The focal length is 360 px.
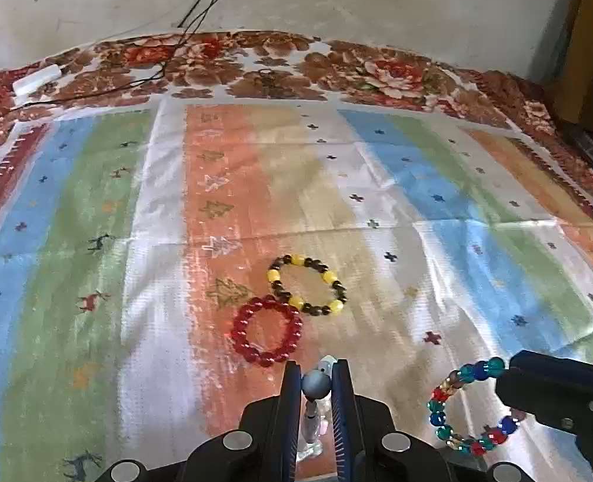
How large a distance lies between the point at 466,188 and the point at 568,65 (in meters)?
0.841

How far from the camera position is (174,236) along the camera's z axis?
0.400 m

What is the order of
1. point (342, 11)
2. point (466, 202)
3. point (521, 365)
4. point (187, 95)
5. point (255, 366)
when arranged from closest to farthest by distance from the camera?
1. point (521, 365)
2. point (255, 366)
3. point (466, 202)
4. point (187, 95)
5. point (342, 11)

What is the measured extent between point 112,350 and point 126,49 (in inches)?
35.48

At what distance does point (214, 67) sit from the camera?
824 mm

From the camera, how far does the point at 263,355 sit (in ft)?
0.978

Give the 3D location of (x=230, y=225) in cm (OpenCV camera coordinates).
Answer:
(-7.8, -2.0, 42.6)

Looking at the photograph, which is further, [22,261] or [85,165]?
[85,165]

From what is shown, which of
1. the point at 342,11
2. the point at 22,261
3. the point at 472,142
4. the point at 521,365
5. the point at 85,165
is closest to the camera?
the point at 521,365

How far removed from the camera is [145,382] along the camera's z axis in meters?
0.261

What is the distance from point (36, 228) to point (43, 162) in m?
0.184

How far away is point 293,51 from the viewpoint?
90.8 cm

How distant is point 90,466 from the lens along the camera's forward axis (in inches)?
7.70

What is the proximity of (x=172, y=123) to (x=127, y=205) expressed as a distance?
24.5 cm

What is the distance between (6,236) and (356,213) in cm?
47.0

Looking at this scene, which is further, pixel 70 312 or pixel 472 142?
pixel 472 142

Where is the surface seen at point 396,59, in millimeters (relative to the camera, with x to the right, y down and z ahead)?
(291, -558, 968)

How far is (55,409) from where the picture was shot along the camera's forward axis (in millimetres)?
223

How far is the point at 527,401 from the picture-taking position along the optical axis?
0.365ft

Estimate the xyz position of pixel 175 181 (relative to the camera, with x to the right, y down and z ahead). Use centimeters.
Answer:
(-16.8, -8.5, 48.0)

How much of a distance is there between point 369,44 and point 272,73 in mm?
378

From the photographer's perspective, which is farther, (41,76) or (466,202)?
(41,76)

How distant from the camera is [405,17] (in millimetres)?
956
